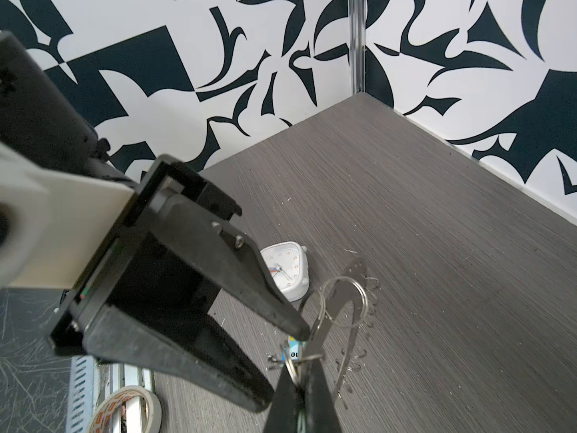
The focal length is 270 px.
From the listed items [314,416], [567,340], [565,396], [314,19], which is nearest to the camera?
[314,416]

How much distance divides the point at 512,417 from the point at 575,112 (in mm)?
427

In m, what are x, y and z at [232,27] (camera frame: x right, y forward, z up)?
(-0.131, 0.643, 0.417)

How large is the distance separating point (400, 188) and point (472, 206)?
13.6 cm

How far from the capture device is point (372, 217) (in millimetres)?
520

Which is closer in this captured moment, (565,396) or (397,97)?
(565,396)

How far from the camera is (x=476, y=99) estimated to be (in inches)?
20.95

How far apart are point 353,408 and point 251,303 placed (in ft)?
1.042

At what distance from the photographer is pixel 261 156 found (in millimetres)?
723

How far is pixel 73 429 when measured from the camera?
1.304 ft

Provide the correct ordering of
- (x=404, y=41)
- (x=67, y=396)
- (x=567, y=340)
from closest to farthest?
(x=567, y=340)
(x=67, y=396)
(x=404, y=41)

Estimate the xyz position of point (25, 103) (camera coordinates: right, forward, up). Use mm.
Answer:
(-129, 139, 52)

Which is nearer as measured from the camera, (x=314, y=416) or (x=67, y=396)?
(x=314, y=416)

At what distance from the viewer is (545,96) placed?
0.425 meters

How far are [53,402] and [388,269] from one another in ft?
1.861

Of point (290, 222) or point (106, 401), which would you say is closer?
point (106, 401)

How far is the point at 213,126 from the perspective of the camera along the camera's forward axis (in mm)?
763

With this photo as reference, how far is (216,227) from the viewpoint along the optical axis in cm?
12.4

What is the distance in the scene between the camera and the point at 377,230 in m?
0.498

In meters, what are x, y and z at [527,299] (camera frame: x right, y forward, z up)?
(0.348, 0.369, -0.113)

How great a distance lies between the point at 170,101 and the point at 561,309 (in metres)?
0.841

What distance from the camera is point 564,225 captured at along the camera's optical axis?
16.66 inches

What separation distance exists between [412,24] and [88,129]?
694 mm
